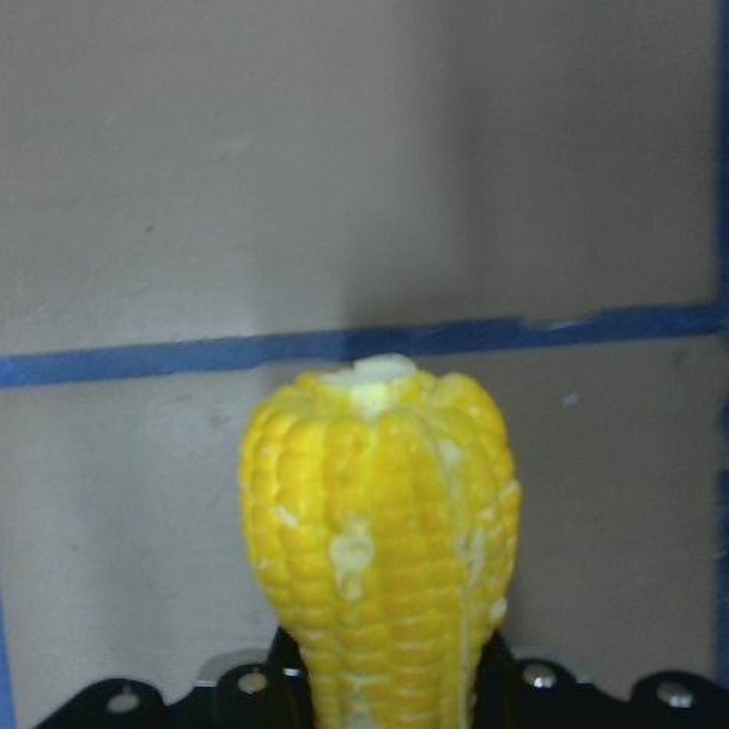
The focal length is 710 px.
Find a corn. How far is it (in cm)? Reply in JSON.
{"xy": [381, 494], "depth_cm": 12.1}
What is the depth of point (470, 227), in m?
0.207
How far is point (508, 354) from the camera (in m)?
0.211
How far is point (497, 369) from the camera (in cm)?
21.2
